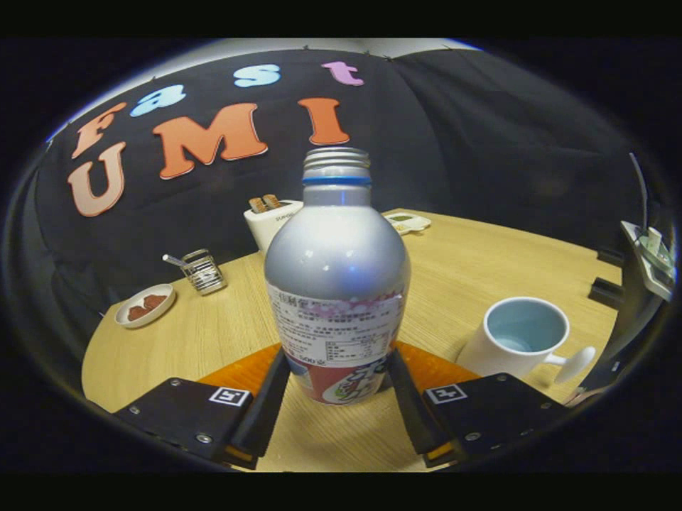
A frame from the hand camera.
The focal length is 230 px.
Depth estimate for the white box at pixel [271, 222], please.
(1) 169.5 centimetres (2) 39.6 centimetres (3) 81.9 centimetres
2
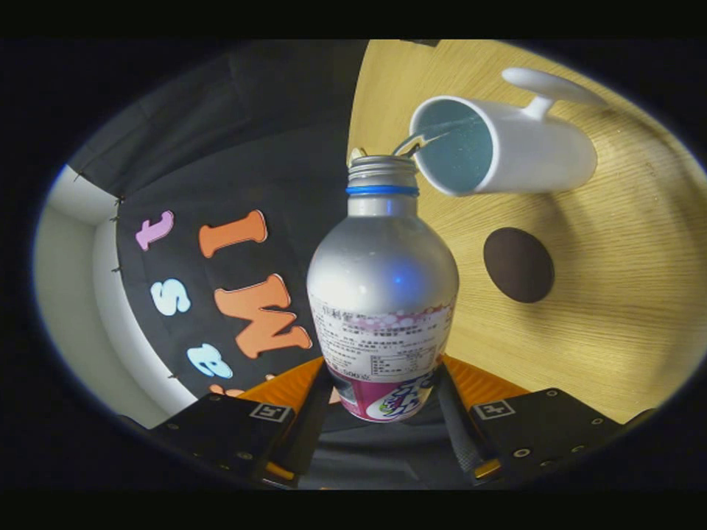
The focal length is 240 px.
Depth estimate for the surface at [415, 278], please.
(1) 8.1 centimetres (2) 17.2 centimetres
1
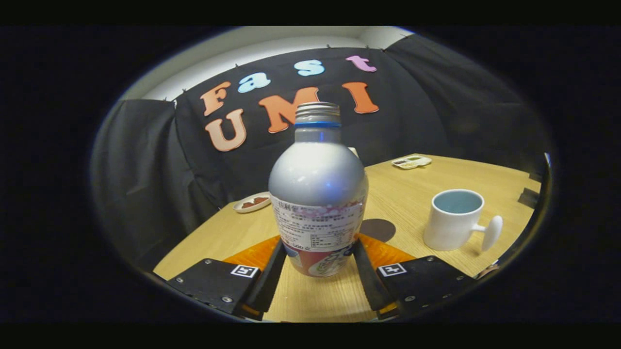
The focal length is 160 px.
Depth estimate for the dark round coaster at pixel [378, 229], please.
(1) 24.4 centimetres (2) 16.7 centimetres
1
